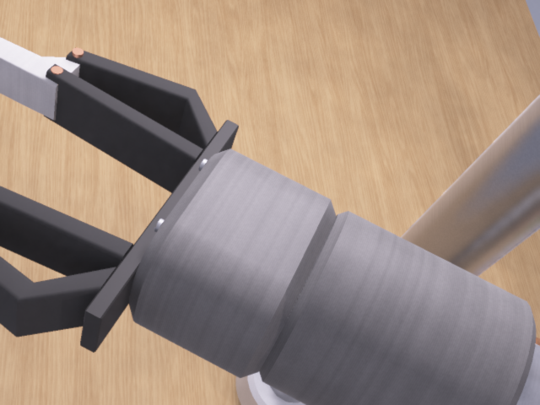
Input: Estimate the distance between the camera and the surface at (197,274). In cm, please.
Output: 22.7cm
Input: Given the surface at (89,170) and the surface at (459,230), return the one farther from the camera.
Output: the surface at (89,170)
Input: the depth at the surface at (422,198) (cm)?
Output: 82.3cm
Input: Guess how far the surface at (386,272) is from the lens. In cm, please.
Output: 23.2cm
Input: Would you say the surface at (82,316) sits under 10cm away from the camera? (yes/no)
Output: no
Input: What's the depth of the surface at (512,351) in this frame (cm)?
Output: 22.6cm
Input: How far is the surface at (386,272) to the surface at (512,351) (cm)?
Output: 4.7cm
